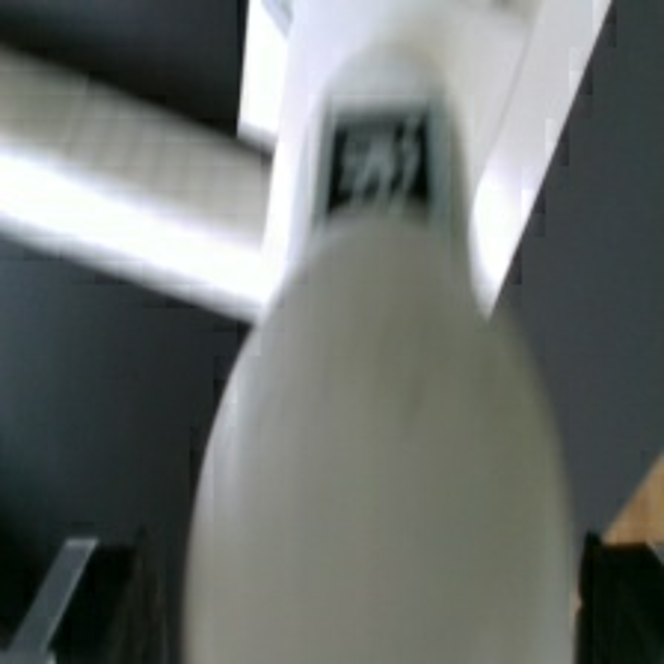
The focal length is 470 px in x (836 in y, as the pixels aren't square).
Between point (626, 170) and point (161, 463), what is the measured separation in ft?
0.87

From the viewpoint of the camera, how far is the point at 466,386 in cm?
7.3

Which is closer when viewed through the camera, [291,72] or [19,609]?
[291,72]

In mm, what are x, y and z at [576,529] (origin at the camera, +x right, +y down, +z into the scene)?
(159, 76, 312)

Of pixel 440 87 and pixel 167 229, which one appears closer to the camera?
pixel 440 87

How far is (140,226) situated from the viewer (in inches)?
7.12

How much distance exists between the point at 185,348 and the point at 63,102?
9.1 cm

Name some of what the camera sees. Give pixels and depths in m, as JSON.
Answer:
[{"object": "bulb", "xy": [372, 386], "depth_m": 0.072}]

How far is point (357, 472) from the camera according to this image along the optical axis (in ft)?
0.23

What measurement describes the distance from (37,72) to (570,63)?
19.9cm

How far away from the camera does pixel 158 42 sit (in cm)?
18.4

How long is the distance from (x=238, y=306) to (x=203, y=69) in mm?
73

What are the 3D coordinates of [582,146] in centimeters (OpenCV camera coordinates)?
(10.3, -4.3, 19.8)

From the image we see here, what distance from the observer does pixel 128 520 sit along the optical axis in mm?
319

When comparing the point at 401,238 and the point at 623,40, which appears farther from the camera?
the point at 623,40

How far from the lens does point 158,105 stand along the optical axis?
0.638ft

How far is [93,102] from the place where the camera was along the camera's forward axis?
0.621ft

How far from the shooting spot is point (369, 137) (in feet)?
0.34
